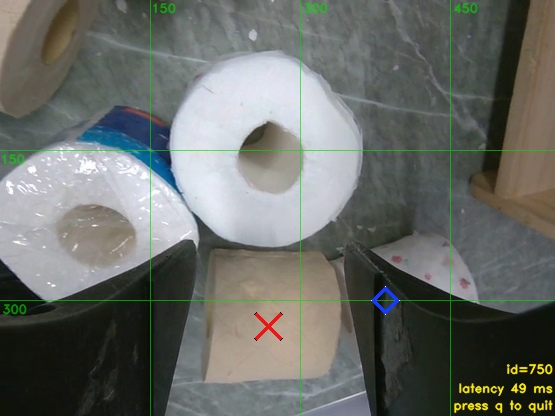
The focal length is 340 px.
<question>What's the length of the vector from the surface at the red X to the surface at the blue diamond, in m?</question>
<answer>~0.186m</answer>
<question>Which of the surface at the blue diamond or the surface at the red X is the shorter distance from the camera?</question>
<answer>The surface at the blue diamond is closest.</answer>
